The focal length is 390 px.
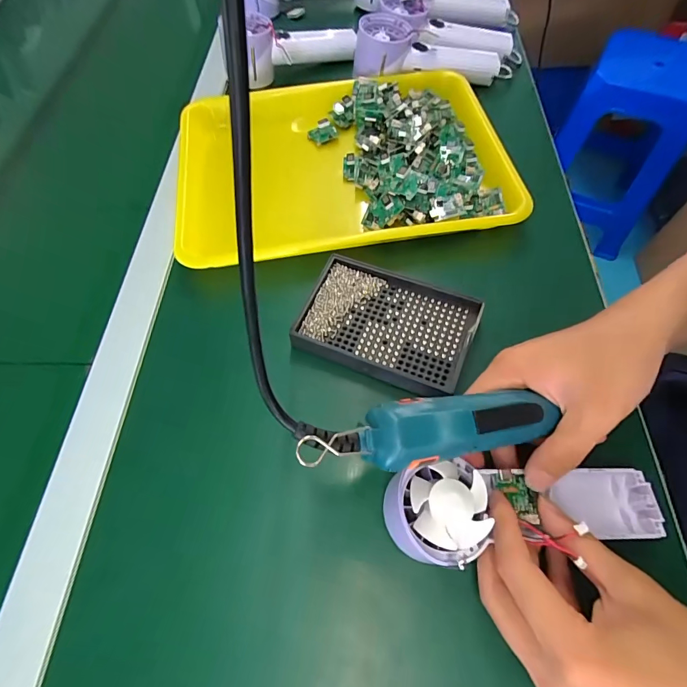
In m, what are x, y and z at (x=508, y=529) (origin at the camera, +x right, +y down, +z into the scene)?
(0.092, 0.104, 0.219)

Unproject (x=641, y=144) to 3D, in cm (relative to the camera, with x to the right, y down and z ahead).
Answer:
(93.1, -62.2, 122.0)

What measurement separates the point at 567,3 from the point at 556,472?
4.200 feet

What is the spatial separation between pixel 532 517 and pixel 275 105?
479 millimetres

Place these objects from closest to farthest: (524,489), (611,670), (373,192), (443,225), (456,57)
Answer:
(611,670) < (524,489) < (443,225) < (373,192) < (456,57)

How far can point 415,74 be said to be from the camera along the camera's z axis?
18.12 inches

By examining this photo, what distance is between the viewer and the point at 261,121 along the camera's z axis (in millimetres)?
445

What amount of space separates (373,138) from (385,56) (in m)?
0.131

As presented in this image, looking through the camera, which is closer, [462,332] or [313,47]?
[462,332]

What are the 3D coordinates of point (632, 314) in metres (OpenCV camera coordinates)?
(0.184, -0.018, 0.248)

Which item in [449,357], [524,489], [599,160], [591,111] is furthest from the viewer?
[599,160]

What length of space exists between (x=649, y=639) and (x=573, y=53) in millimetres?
1545

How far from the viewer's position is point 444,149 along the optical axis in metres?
0.420

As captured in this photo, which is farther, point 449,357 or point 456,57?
point 456,57

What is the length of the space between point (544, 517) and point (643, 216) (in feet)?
4.103

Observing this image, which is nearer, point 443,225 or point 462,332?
point 462,332

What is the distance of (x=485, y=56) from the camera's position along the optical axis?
47.7 cm

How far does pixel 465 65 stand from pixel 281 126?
0.240 meters

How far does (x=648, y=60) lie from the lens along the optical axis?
0.947 meters

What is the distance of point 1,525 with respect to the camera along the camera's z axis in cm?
44.7

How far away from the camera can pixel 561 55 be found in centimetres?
118.0

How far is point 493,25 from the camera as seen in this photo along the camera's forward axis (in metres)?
0.519

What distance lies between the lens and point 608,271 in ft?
4.031
